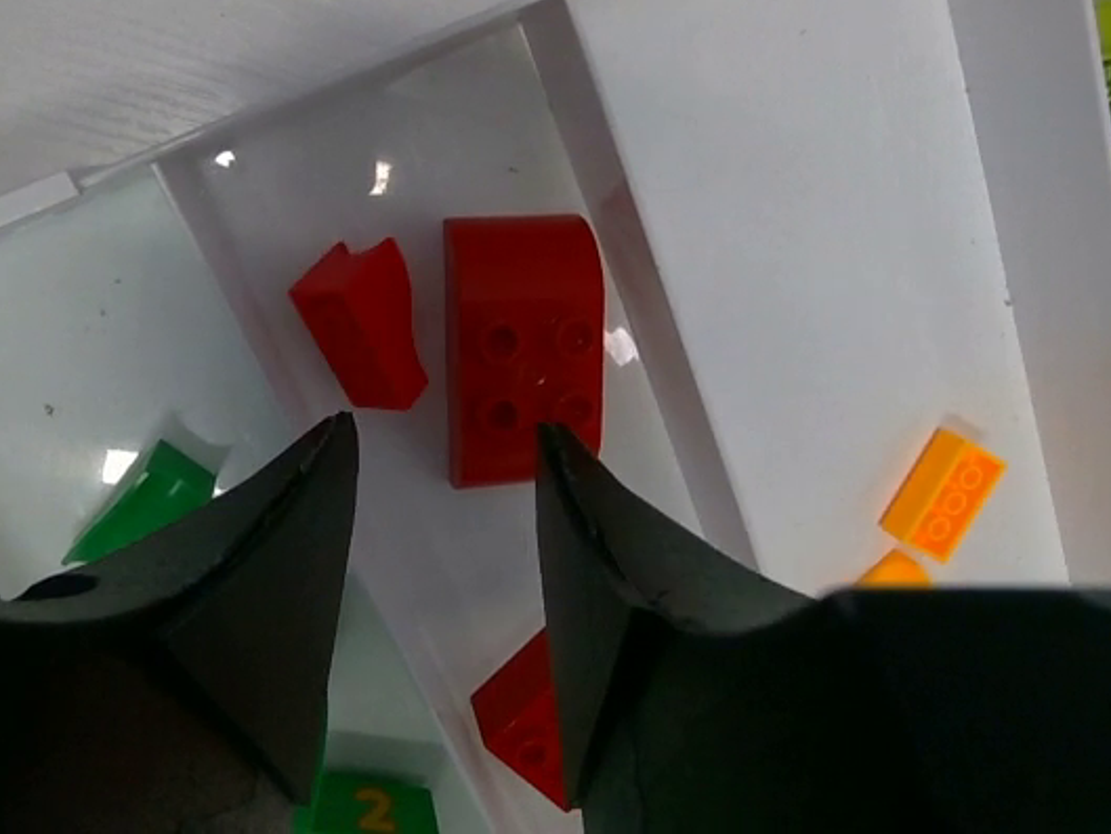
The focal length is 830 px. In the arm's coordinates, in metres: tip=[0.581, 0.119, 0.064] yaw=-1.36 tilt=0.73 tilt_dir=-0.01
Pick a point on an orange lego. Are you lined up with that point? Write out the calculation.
Orange lego: at (952, 477)
Spot straight below the gripper: (418, 384)
Offset right in the picture ≈ 0.143 m
Offset up in the picture ≈ -0.032 m
Picture right, in the arm's axes = (cos(yaw), sin(yaw)) = (cos(-1.36), sin(-1.36)) = (0.209, -0.978)
Picture up, in the arm's axes = (-sin(yaw), cos(yaw)) = (0.978, 0.209)
Move = offset right · picture right + offset up · picture up = 0.143 · (0.209, -0.978) + (-0.032) · (0.978, 0.209) = (-0.001, -0.147) m
Goal = tip + move = (0.581, 0.119) + (-0.001, -0.147) = (0.580, -0.028) m
Distance to move = √((-0.001)² + (-0.147)²) = 0.147 m
Lined up (within 0.02 m)? 0.147 ≥ 0.02, so no
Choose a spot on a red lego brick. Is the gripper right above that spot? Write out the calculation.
Red lego brick: at (523, 276)
Spot straight below the gripper: (418, 384)
Offset right in the picture ≈ 0.021 m
Offset up in the picture ≈ 0.025 m
Picture right, in the arm's axes = (cos(yaw), sin(yaw)) = (cos(-1.36), sin(-1.36)) = (0.209, -0.978)
Picture up, in the arm's axes = (-sin(yaw), cos(yaw)) = (0.978, 0.209)
Move = offset right · picture right + offset up · picture up = 0.021 · (0.209, -0.978) + 0.025 · (0.978, 0.209) = (0.029, -0.015) m
Goal = tip + move = (0.581, 0.119) + (0.029, -0.015) = (0.610, 0.104) m
Distance to move = √(0.029² + (-0.015)²) = 0.033 m
Lined up (within 0.02 m)? 0.033 ≥ 0.02, so no
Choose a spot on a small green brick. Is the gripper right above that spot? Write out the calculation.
Small green brick: at (355, 803)
Spot straight below the gripper: (418, 384)
Offset right in the picture ≈ -0.017 m
Offset up in the picture ≈ -0.106 m
Picture right, in the arm's axes = (cos(yaw), sin(yaw)) = (cos(-1.36), sin(-1.36)) = (0.209, -0.978)
Picture up, in the arm's axes = (-sin(yaw), cos(yaw)) = (0.978, 0.209)
Move = offset right · picture right + offset up · picture up = -0.017 · (0.209, -0.978) + (-0.106) · (0.978, 0.209) = (-0.107, -0.006) m
Goal = tip + move = (0.581, 0.119) + (-0.107, -0.006) = (0.474, 0.113) m
Distance to move = √((-0.107)² + (-0.006)²) = 0.107 m
Lined up (within 0.02 m)? 0.107 ≥ 0.02, so no
